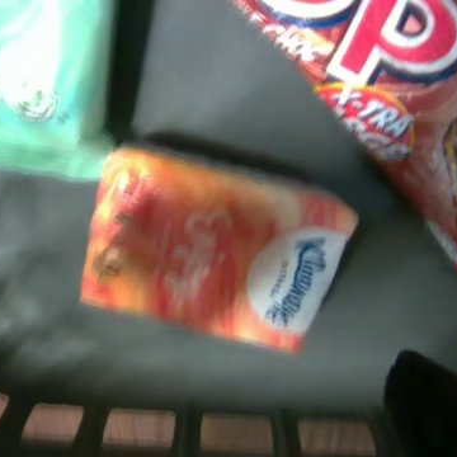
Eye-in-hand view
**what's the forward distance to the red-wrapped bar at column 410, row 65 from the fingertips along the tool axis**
40 mm

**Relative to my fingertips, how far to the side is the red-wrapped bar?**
57 mm to the right

